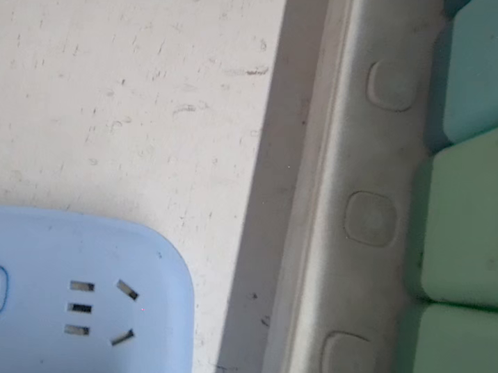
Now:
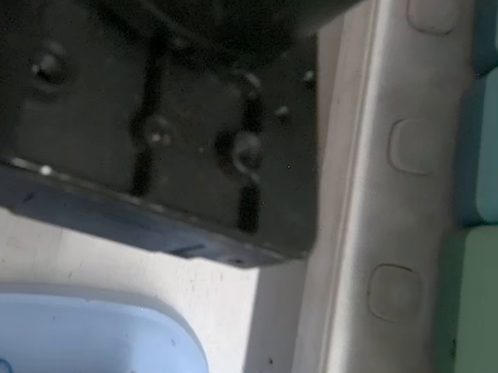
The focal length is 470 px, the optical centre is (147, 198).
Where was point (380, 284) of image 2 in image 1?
[356, 208]
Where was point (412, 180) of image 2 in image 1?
[387, 115]
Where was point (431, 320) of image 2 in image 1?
[403, 244]
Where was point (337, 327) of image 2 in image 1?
[314, 247]
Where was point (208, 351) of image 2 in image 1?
[195, 284]
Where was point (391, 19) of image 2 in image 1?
out of view
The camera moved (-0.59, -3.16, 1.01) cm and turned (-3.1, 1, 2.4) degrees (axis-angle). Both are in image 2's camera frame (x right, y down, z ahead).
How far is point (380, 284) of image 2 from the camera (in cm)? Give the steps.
Same point in image 1: (356, 208)
Lens distortion: small, but non-square pixels can throw off triangulation
Estimated depth ≈ 13.9 cm
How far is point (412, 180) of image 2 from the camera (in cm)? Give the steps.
Same point in image 1: (387, 115)
Lens distortion: small, but non-square pixels can throw off triangulation
Estimated depth ≈ 14.1 cm
